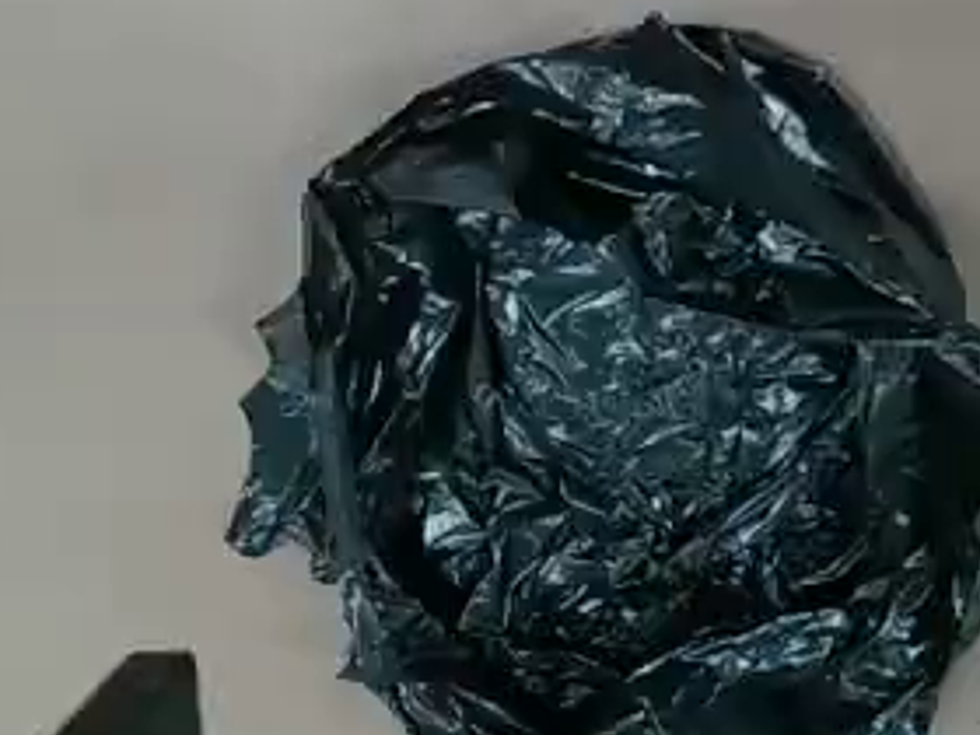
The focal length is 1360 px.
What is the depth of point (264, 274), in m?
0.607
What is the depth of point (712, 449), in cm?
62.3
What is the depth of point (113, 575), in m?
0.647
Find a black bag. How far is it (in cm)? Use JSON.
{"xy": [645, 439], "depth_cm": 62.3}
